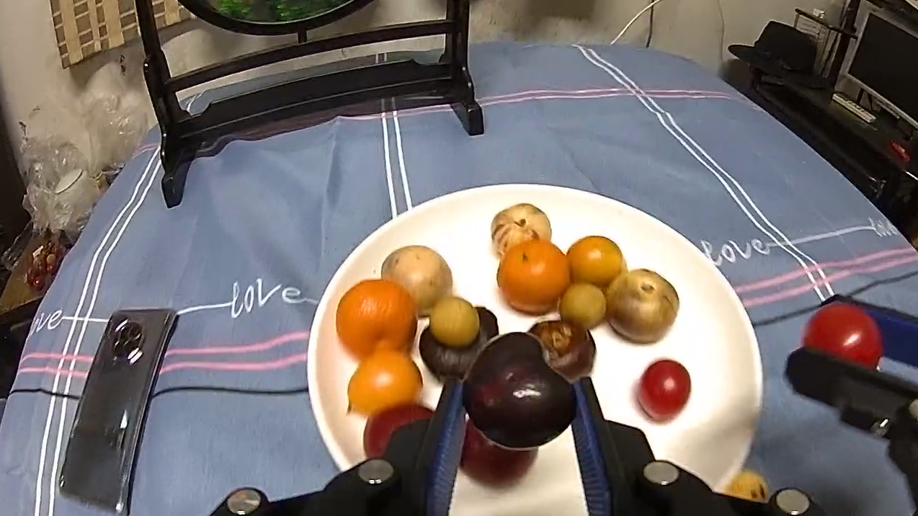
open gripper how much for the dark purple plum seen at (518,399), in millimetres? It's about 25 millimetres across.
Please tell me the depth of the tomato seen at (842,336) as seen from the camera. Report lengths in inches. The depth is 4.3 inches.
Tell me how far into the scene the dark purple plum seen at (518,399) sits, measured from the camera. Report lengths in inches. About 4.2 inches from the camera.
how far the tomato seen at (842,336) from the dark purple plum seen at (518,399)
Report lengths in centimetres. Looks like 10.3 centimetres.
